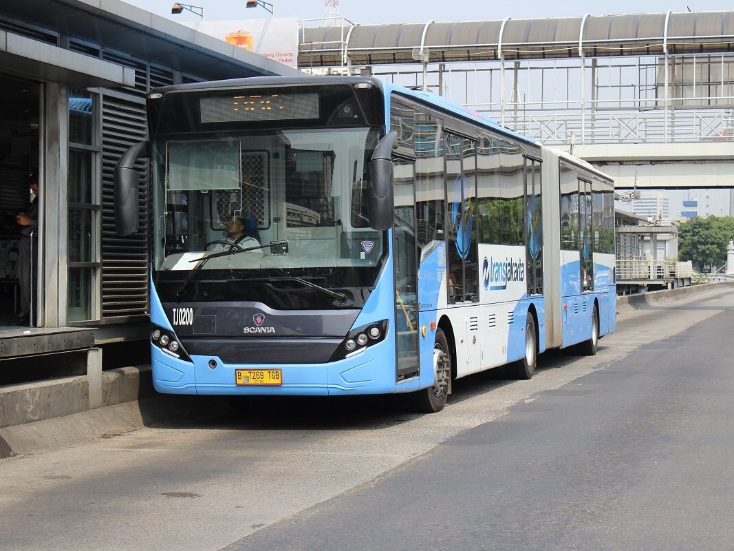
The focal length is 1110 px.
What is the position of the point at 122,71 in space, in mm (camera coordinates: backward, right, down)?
(-11630, -2549, -2129)

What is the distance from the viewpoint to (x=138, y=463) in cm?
937

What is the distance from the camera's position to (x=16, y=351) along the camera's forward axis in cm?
1014

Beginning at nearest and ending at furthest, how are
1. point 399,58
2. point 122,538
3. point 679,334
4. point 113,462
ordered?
point 122,538 < point 113,462 < point 679,334 < point 399,58

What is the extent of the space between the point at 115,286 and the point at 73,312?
817 millimetres

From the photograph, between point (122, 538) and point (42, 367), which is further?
point (42, 367)

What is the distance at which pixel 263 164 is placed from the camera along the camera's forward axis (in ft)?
36.0

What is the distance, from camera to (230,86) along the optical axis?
1119cm

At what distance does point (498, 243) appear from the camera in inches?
584

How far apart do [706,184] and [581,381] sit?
79.1 ft

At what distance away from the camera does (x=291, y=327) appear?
10735 millimetres

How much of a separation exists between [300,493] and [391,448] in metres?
2.17

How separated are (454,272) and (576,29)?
98.5ft

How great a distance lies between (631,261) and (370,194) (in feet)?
234

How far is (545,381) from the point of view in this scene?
16020 millimetres

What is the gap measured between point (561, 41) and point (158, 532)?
36155 millimetres

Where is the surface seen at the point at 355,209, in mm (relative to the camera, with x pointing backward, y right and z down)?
(-10674, -112, -638)

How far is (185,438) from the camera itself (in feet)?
35.7

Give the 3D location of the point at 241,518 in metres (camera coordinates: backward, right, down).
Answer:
(-7.13, -0.80, 1.56)

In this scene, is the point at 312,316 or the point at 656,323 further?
the point at 656,323

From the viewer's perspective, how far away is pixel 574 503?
7497 mm

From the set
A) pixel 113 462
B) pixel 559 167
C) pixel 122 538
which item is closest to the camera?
pixel 122 538

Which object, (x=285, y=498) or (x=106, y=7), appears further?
(x=106, y=7)
